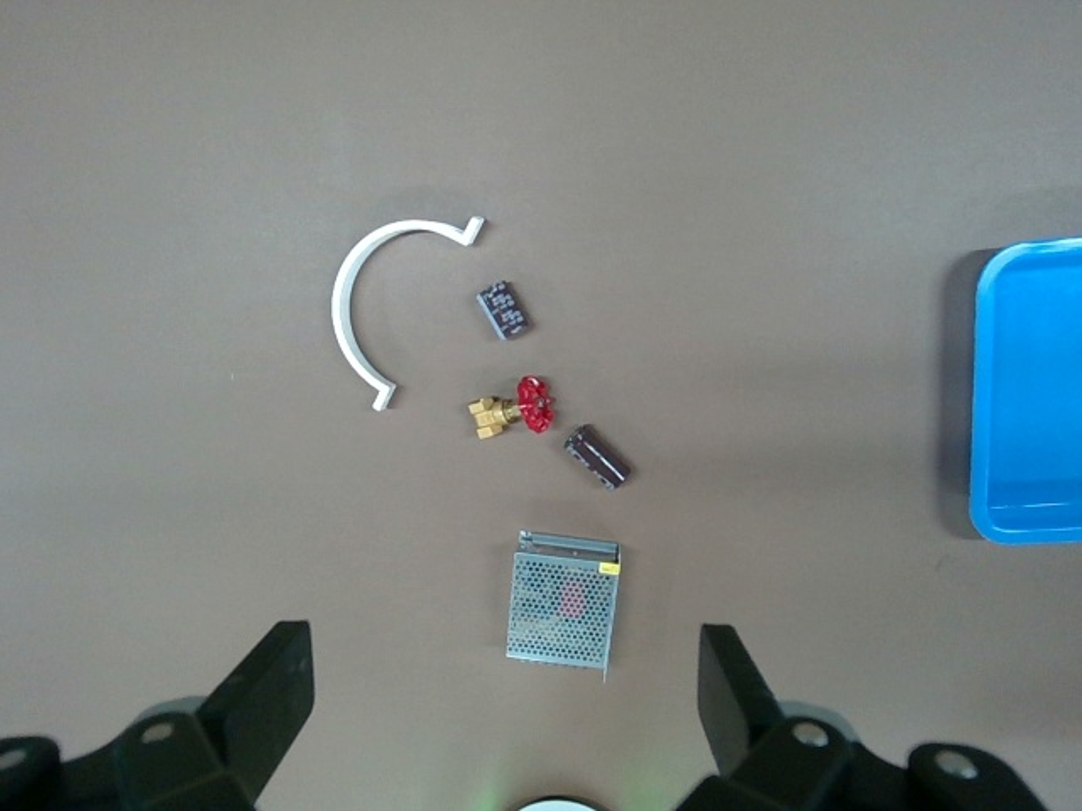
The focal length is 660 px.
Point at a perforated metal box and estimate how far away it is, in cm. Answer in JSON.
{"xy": [565, 578], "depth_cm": 61.5}
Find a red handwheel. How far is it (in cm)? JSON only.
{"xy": [535, 404], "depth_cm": 58.0}
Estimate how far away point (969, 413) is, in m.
0.592
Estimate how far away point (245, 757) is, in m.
0.120
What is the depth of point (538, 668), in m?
0.673
